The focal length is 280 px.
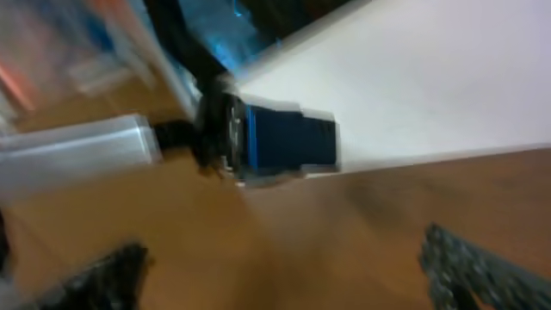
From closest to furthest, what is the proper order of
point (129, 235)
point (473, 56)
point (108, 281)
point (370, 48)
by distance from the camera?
1. point (108, 281)
2. point (473, 56)
3. point (370, 48)
4. point (129, 235)

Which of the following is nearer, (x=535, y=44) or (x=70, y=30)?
(x=535, y=44)

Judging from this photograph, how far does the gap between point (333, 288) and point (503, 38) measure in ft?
1.649

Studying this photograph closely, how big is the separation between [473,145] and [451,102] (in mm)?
104

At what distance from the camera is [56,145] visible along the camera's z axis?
0.320 m

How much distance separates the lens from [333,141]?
1.305ft

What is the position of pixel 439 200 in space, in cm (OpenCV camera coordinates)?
(30.4, 8.5, 50.7)

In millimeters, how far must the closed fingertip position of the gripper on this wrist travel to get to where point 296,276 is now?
473

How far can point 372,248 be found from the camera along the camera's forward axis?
0.489 metres

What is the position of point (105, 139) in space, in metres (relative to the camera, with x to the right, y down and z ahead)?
(-0.210, -0.019, 0.348)

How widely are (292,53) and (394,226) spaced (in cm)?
47.5

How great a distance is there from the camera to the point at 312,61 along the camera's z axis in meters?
0.695

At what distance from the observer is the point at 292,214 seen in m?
0.714

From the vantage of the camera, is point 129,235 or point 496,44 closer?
point 496,44

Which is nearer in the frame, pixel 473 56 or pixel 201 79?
pixel 201 79

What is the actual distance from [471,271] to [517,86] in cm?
57.8

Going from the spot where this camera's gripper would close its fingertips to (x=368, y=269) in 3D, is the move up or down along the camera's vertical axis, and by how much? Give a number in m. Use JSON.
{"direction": "down", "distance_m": 0.155}

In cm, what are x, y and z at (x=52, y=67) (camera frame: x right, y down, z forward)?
(-119.4, -46.8, 149.9)

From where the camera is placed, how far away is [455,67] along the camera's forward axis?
52.1cm

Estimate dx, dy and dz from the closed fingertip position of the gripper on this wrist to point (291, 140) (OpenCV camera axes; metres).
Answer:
(0.023, -0.051, 0.256)

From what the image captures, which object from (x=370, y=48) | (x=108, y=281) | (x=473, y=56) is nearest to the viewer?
(x=108, y=281)

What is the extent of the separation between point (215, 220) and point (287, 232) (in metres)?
0.337

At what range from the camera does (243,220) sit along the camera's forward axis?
818mm

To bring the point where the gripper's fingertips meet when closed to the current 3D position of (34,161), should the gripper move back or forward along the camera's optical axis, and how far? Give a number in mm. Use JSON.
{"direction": "forward", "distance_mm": 215}

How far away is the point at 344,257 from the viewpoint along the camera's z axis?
502 mm

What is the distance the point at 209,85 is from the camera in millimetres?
448

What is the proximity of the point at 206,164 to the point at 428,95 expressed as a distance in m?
0.470
